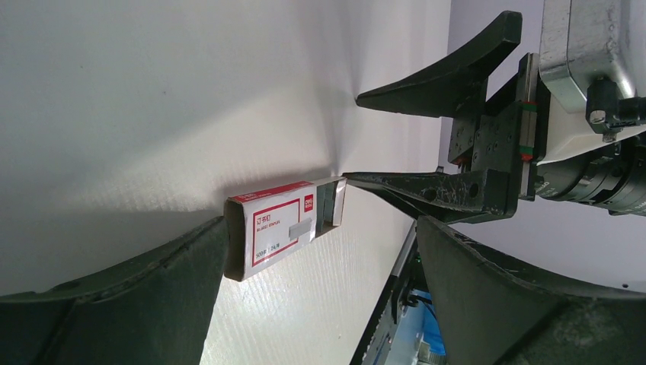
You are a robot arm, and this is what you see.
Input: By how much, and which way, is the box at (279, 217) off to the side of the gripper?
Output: Left by 2.2 centimeters
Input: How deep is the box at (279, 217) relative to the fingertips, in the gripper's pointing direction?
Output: 1.6 centimeters
